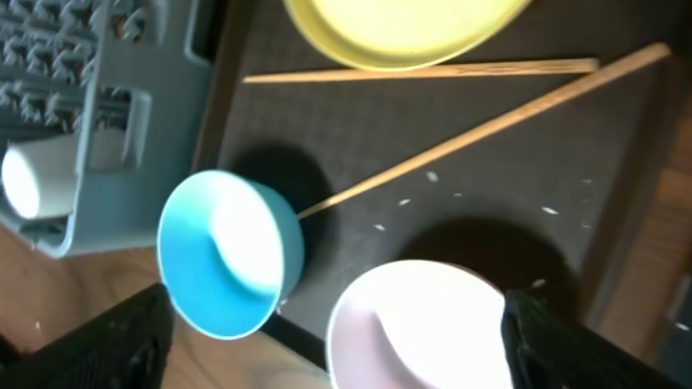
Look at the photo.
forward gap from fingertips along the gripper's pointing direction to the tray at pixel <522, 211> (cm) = 13.2
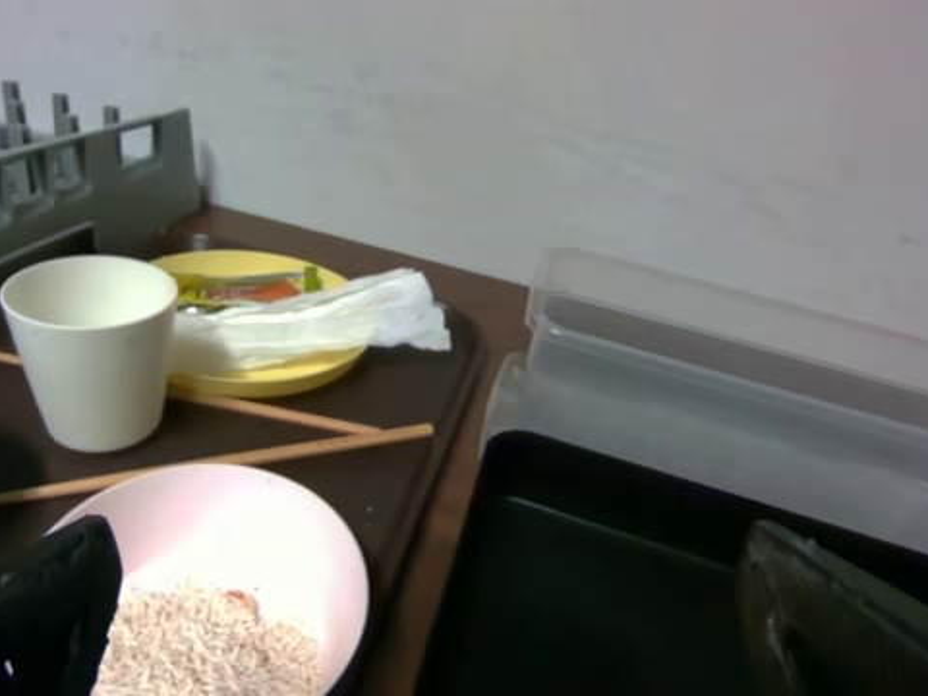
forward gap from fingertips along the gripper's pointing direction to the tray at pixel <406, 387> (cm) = 30.6
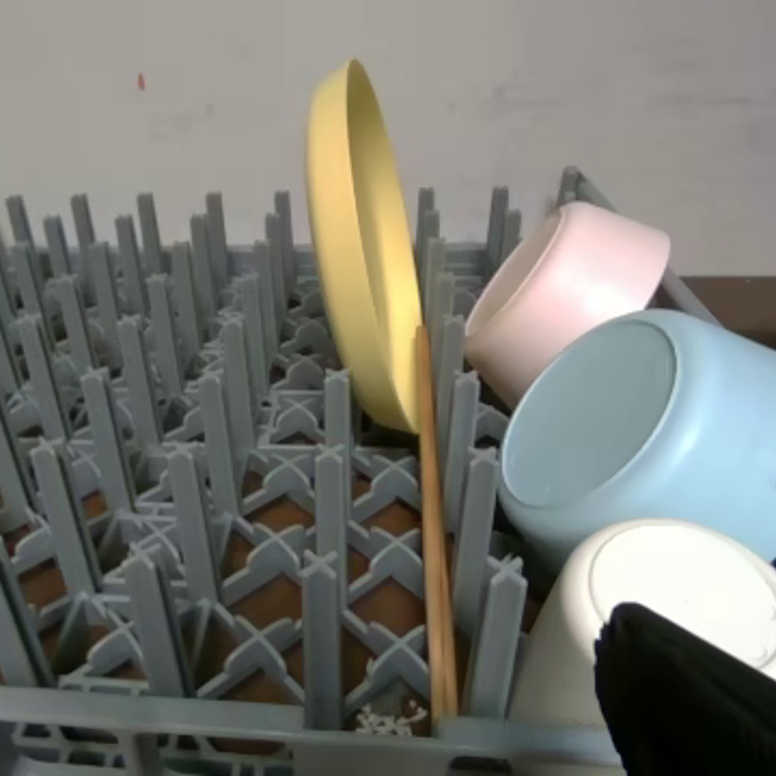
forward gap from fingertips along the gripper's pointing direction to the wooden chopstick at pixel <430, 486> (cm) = 18.2
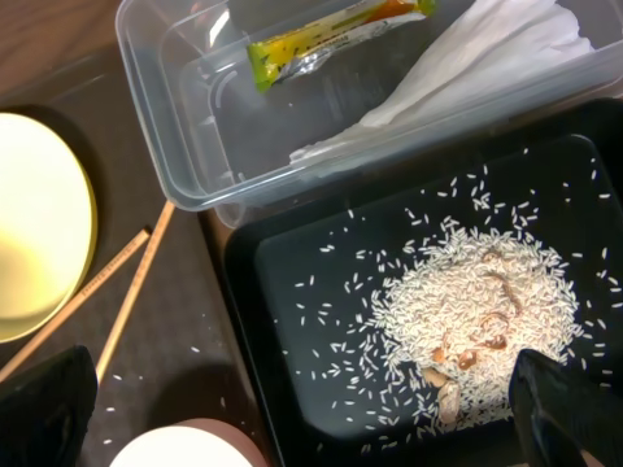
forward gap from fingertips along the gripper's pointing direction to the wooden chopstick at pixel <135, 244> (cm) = 22.6
